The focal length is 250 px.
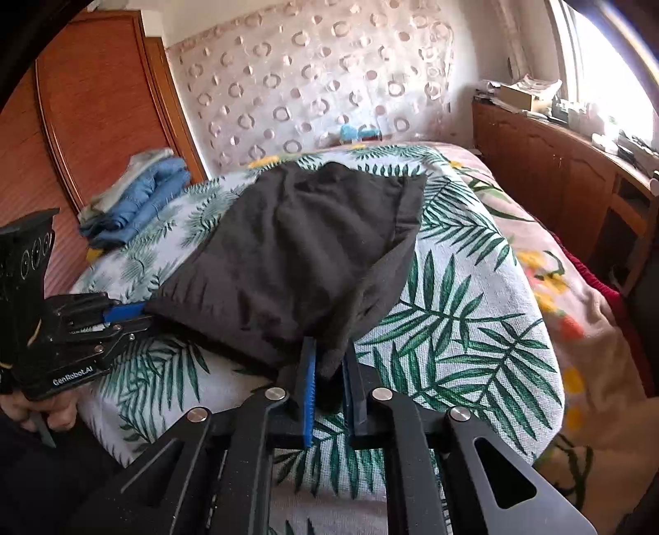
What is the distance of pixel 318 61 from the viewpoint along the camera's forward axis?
4.675 ft

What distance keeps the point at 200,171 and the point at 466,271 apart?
2.476 m

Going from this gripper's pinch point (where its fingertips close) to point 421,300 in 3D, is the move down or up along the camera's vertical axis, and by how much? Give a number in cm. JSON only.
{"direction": "up", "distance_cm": 2.4}

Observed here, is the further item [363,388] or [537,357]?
[537,357]

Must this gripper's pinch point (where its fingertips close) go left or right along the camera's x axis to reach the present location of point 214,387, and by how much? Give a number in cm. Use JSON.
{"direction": "left", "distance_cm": 7.4}

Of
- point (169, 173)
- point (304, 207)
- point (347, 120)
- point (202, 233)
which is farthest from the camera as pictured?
point (347, 120)

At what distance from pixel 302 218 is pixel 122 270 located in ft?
0.974

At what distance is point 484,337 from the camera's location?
13.6cm

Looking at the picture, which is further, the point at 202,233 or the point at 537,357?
the point at 202,233

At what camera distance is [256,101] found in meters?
1.669

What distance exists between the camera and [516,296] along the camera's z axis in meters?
0.147

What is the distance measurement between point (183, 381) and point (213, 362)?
2.8 centimetres

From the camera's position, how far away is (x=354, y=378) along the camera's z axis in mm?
89

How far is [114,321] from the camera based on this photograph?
0.416 feet

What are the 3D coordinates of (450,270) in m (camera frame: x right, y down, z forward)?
(0.091, -0.009, 0.180)

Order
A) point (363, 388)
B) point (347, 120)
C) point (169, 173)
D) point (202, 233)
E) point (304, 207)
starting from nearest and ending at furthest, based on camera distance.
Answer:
point (363, 388)
point (304, 207)
point (202, 233)
point (169, 173)
point (347, 120)

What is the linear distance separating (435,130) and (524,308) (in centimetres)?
208.1

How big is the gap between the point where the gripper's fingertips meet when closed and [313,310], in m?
0.047

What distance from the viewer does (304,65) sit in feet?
4.765

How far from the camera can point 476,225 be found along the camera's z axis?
0.211 metres

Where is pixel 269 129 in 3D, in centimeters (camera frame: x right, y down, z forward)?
(-47.9, -125.3, 184.7)

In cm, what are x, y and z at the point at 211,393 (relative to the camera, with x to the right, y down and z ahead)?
(-7.4, 7.1, 14.5)

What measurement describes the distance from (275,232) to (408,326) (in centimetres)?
15.1

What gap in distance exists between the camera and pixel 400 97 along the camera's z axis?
5.102ft

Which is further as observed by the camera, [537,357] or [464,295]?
[464,295]

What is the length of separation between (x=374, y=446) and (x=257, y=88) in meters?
2.268

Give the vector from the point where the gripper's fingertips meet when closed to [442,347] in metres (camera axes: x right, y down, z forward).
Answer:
(0.066, 0.001, 0.010)
